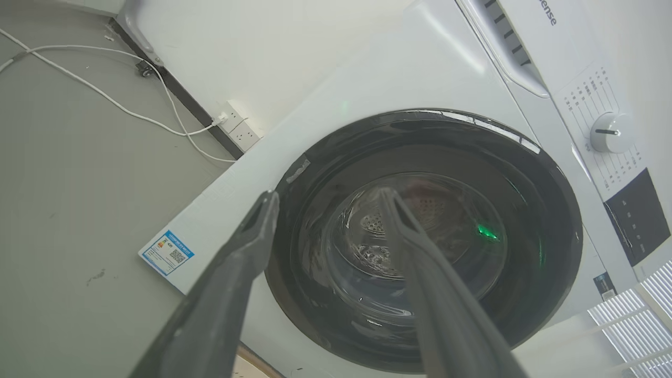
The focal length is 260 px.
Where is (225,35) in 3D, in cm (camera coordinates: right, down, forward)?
(-38.4, -50.9, 88.7)

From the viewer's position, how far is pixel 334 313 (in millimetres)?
493

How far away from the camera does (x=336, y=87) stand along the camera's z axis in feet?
1.207

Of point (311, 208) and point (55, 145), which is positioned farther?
point (55, 145)

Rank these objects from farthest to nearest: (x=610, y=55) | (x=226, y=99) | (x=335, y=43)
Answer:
(x=226, y=99)
(x=335, y=43)
(x=610, y=55)

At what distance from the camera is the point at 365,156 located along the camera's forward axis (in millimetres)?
376

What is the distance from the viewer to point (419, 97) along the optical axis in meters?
0.358

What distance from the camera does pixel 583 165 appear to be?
0.381 metres

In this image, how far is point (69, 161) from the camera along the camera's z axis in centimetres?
56.1

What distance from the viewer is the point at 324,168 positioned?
0.387m

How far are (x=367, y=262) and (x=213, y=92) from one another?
89.5 centimetres

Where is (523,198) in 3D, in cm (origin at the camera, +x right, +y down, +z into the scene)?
(27.2, 2.6, 36.7)

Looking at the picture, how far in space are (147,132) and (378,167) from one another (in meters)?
0.785

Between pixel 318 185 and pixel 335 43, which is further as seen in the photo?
pixel 335 43

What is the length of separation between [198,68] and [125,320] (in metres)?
0.878

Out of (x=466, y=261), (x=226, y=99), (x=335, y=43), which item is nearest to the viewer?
(x=466, y=261)

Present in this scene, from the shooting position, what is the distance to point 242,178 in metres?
0.446

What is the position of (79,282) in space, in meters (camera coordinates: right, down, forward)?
(-0.473, 0.189, 0.450)

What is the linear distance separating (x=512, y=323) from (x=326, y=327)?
1.074 feet

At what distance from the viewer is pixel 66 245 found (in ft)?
1.535

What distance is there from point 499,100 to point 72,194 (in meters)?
0.824

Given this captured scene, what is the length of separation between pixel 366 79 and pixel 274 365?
67.7 cm

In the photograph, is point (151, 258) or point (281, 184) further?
point (151, 258)
